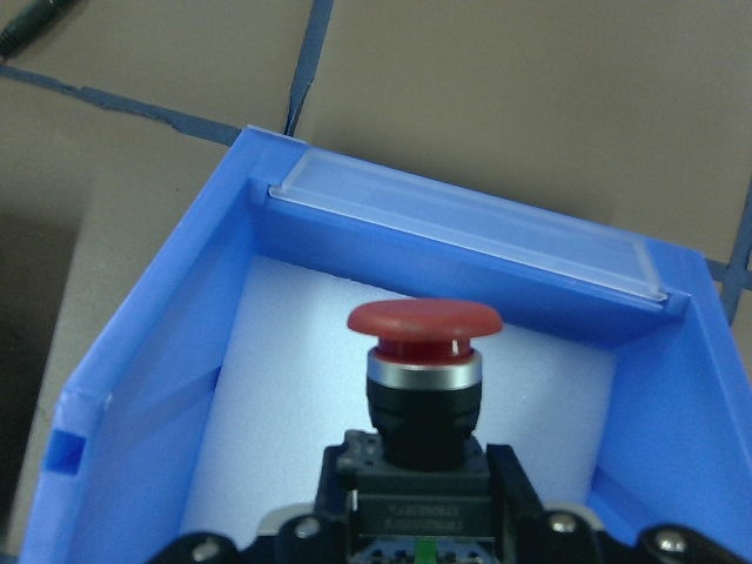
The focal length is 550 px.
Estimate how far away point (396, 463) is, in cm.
13.6
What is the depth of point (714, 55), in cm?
27.7
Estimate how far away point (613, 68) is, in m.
0.277
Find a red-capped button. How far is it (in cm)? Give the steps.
Location: (427, 329)
Endpoints: (358, 331), (497, 331)
Span in the image = 497 - 358 = 139 px
Actual span ≈ 3.7 cm
Depth = focal length · actual span / span in the image = 550 · 3.7 / 139 = 14.6 cm
